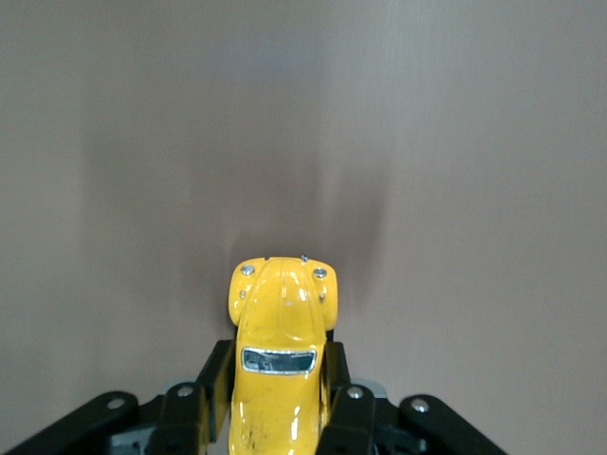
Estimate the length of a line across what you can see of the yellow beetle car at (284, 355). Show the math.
Physical span ≈ 3.4 cm
Endpoints: (236, 355), (322, 355)
Apparent span = 322 − 236 = 86 px
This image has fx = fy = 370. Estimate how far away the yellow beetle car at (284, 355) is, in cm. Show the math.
Distance from the camera = focal length × physical span ÷ apparent span = 370 × 3.4 ÷ 86 = 14.6 cm
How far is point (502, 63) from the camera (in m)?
0.16
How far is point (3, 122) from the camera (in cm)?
16.5
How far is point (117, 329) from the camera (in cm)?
17.3
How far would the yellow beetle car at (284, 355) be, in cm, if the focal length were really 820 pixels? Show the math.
Distance from the camera = focal length × physical span ÷ apparent span = 820 × 3.4 ÷ 86 = 32.4 cm
